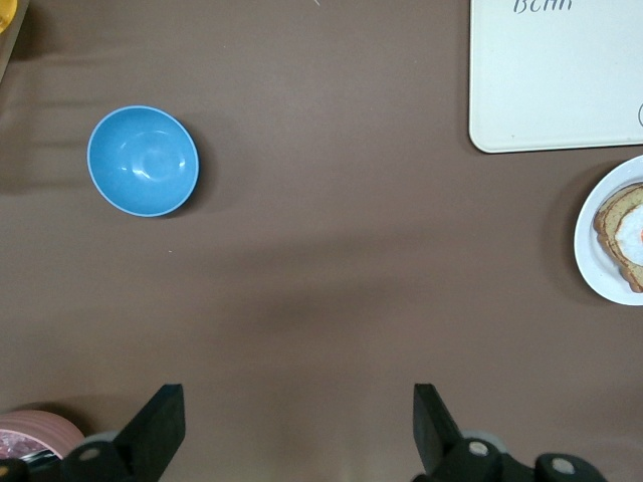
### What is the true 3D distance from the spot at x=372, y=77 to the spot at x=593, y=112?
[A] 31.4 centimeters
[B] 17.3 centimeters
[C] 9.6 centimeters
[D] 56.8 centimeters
A

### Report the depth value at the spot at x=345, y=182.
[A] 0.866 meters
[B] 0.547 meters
B

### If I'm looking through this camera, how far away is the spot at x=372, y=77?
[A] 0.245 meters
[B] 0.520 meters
B

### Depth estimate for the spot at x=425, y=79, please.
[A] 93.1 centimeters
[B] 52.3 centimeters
B

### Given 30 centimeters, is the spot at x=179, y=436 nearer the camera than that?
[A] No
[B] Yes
B

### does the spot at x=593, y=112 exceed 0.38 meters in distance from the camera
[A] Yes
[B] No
A

